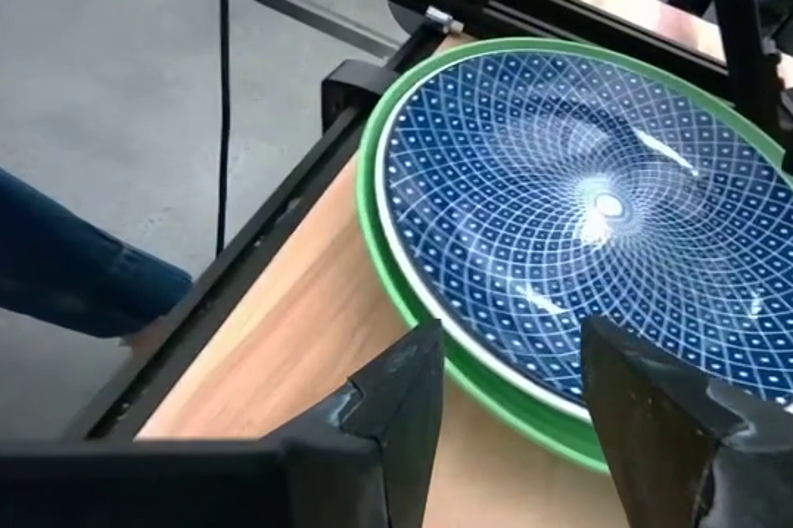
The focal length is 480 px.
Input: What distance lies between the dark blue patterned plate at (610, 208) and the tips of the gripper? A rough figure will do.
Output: It's 17 centimeters.
